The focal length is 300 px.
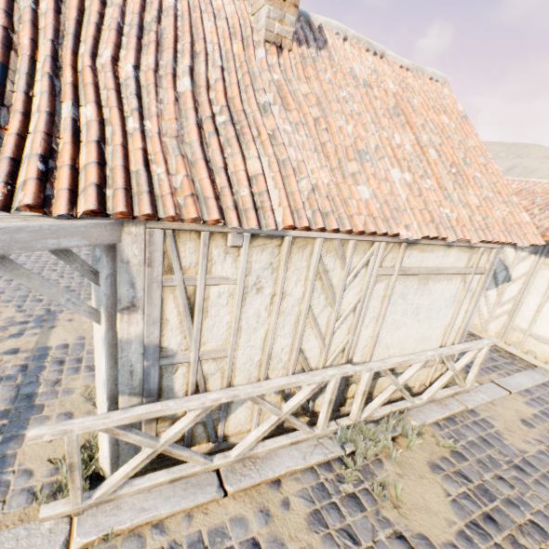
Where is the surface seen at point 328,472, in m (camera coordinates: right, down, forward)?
(0.67, 2.52, 3.78)

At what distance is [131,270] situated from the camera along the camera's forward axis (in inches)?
100

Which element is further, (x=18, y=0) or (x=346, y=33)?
(x=346, y=33)

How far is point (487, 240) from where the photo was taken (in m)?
4.62

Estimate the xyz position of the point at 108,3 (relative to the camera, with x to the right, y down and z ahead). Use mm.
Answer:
(-1809, -2944, 3222)

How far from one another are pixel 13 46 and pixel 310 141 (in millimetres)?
2944

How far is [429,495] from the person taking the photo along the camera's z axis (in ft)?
12.2

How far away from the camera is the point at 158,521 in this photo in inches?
115

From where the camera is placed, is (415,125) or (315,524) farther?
(415,125)

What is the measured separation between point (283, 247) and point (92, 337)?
455 centimetres

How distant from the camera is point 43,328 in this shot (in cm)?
557

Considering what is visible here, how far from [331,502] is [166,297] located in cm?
301

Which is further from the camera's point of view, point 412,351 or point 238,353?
point 412,351

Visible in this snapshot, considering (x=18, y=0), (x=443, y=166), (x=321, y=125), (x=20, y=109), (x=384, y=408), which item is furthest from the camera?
(x=443, y=166)

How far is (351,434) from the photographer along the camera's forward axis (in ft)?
13.5

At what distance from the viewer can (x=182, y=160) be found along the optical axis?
105 inches

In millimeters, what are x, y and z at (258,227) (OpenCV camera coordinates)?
(-157, -436, 2770)

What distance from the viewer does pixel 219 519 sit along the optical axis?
3.05 metres

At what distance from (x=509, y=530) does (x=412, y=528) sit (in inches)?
47.5

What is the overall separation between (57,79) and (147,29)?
1.40 m

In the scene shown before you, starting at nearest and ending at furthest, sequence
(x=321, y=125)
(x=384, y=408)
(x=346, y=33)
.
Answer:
1. (x=321, y=125)
2. (x=384, y=408)
3. (x=346, y=33)

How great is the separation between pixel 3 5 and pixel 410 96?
5997mm

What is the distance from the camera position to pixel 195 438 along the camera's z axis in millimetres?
3589
